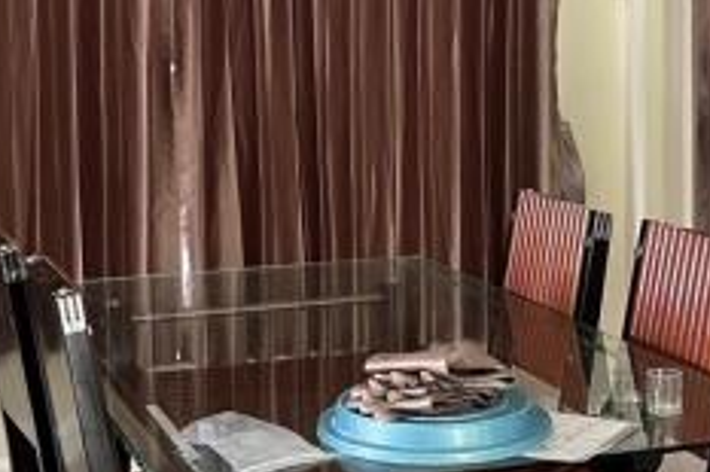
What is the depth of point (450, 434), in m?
2.256
